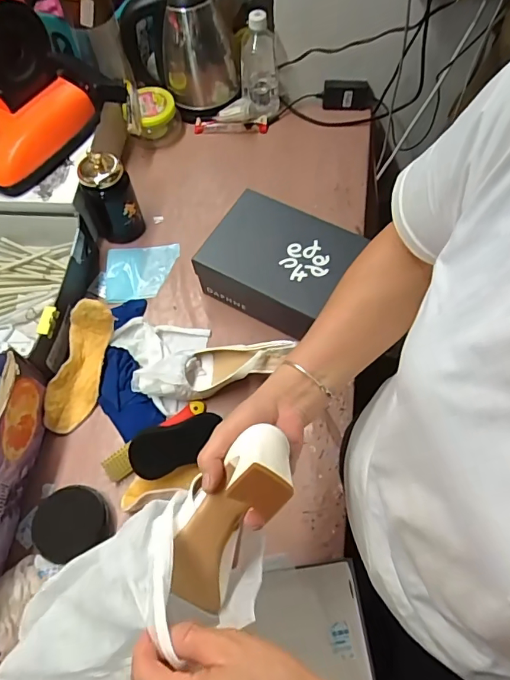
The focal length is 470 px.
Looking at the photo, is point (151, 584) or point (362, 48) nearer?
point (151, 584)

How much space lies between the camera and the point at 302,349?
1.475 feet

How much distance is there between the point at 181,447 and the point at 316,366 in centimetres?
25.8

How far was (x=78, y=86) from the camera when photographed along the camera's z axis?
2.516ft

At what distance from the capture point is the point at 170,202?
34.47 inches

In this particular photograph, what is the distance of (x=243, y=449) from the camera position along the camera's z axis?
15.54 inches

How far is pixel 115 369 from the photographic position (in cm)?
69.7

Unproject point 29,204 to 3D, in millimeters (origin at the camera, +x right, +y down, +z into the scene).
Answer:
(-347, -209, 725)

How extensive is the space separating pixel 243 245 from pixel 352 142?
409mm

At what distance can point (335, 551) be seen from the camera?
1.954 feet

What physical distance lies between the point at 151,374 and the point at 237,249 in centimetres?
21.9

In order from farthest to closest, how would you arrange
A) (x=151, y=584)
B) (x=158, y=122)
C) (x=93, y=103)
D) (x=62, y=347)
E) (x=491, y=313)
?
1. (x=158, y=122)
2. (x=93, y=103)
3. (x=62, y=347)
4. (x=151, y=584)
5. (x=491, y=313)

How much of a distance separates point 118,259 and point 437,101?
0.617 m

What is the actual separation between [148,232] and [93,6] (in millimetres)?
370

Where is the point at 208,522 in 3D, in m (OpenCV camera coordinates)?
(-0.039, 0.152, 0.393)

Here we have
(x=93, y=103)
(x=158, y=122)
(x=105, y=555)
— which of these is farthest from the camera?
(x=158, y=122)

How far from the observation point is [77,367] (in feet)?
2.248

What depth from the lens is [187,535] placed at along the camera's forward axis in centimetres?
39.0

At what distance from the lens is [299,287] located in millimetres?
663

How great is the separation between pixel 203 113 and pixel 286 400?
71.7cm

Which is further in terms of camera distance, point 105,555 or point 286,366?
point 286,366

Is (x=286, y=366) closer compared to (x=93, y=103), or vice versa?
(x=286, y=366)

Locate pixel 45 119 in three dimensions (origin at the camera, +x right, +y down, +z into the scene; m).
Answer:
(-0.328, -0.346, 0.737)
